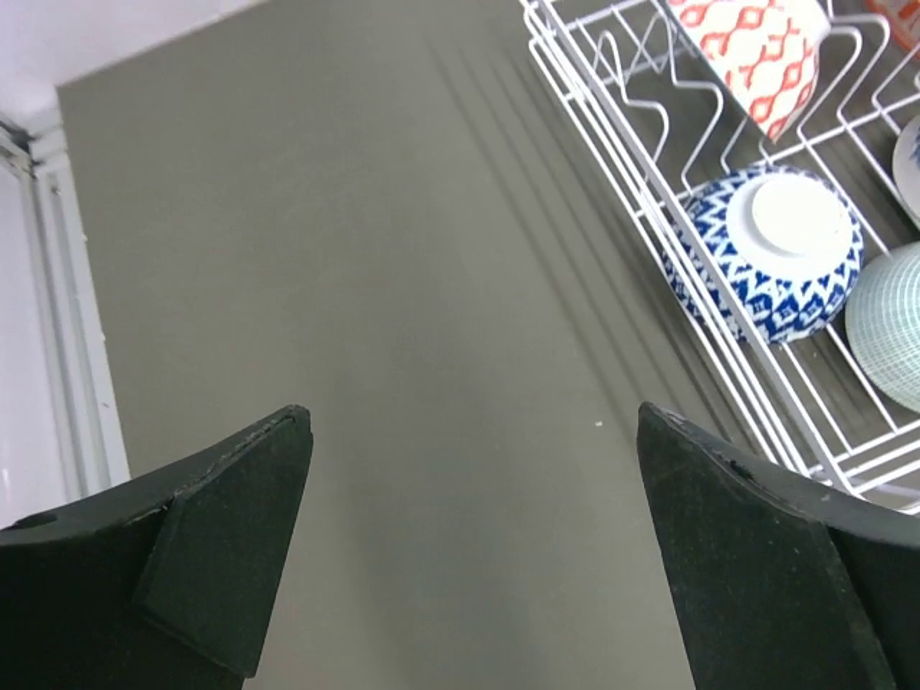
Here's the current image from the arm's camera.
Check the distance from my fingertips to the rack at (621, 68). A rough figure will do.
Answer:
Around 40 cm to the rack at (621, 68).
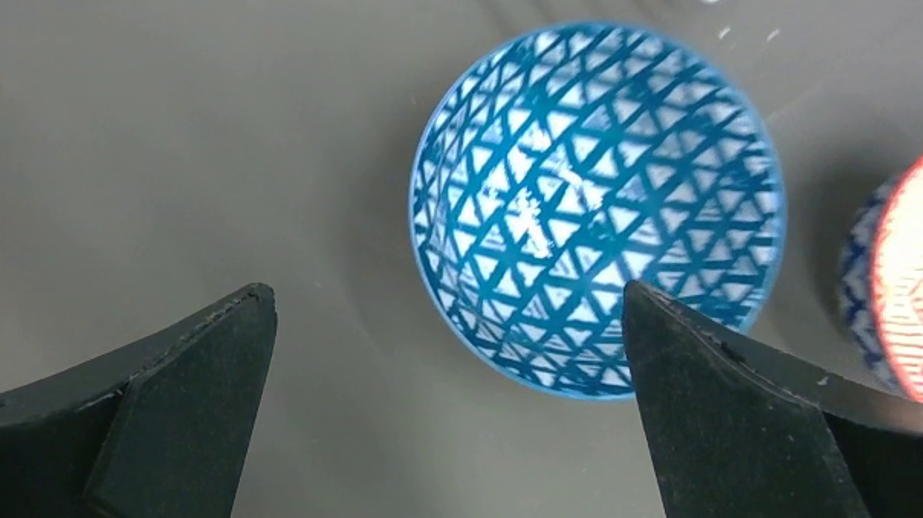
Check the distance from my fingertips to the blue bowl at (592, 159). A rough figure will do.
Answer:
Around 11 cm to the blue bowl at (592, 159).
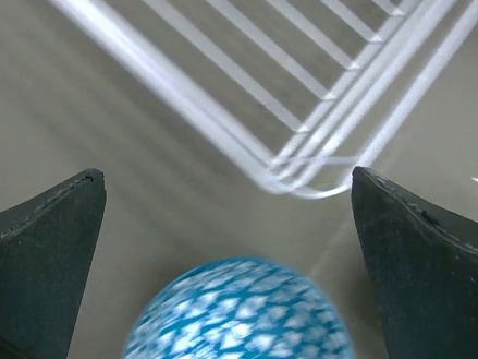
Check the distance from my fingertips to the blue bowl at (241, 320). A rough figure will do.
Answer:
Around 15 cm to the blue bowl at (241, 320).
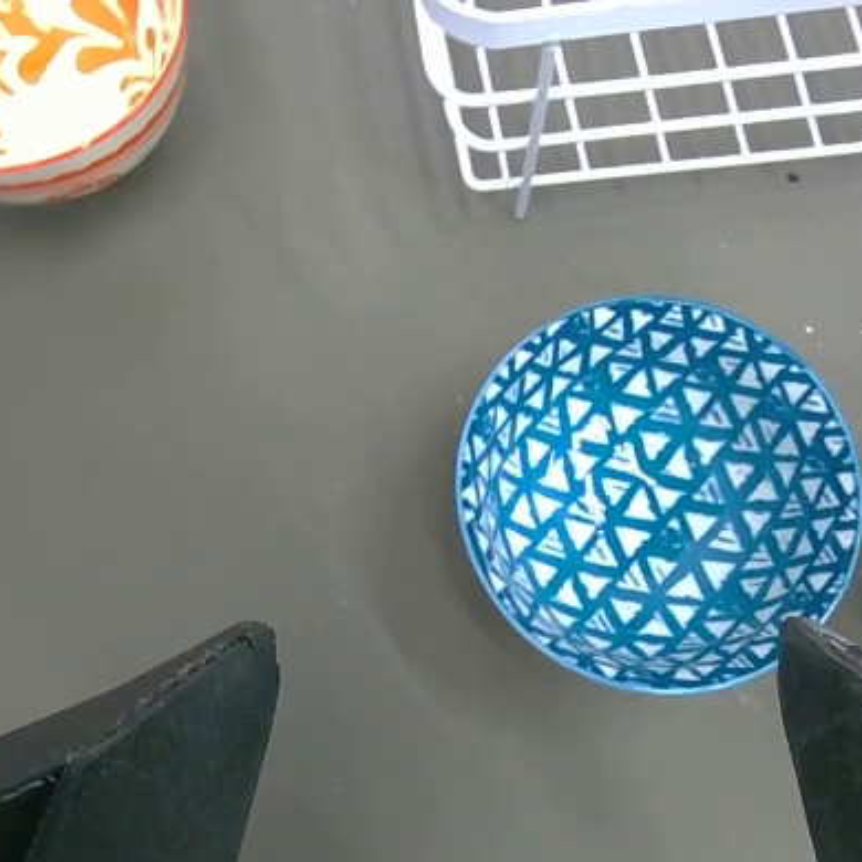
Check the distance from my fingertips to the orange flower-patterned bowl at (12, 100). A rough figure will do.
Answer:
Around 30 cm to the orange flower-patterned bowl at (12, 100).
